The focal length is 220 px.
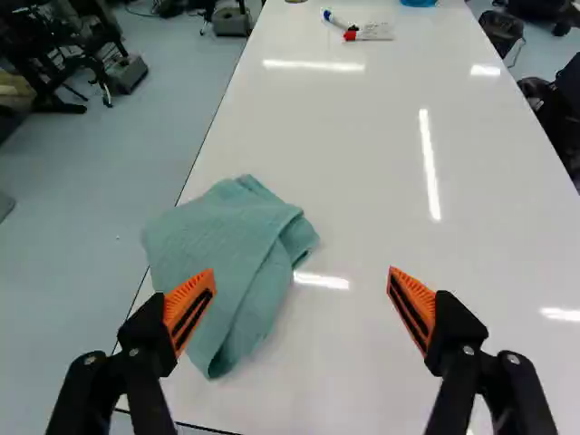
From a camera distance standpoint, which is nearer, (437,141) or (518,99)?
(437,141)

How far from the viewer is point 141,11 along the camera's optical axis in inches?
104.22

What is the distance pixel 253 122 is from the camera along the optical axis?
15.37 inches

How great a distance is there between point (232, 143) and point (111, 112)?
6.784ft

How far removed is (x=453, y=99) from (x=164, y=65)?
252.1cm

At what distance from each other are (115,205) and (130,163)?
12.79 inches

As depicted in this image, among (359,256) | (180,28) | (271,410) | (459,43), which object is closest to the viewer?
(271,410)

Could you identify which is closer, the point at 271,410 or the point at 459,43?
the point at 271,410

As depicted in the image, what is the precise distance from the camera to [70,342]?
0.939 metres

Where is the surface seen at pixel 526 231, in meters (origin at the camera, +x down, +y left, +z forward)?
(0.007, -0.304, 0.283)

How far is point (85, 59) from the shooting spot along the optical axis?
1520 millimetres

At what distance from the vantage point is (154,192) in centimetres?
129.6

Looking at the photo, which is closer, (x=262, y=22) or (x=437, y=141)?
(x=437, y=141)

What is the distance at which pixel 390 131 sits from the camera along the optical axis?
1.222 ft

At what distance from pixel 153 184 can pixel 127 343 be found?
1.505m

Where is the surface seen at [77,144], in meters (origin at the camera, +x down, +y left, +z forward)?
(-0.600, 1.630, 1.541)

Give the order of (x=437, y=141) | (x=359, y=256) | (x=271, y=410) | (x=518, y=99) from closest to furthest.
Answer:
(x=271, y=410) → (x=359, y=256) → (x=437, y=141) → (x=518, y=99)

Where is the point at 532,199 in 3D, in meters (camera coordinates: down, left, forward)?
(-0.038, -0.336, 0.304)

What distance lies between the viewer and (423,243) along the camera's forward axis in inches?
11.02

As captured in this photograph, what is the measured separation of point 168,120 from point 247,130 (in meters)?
1.622

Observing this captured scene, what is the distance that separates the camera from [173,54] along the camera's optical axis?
6.716 ft

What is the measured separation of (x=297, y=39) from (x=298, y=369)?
2.220 ft

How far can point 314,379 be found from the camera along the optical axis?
0.714ft
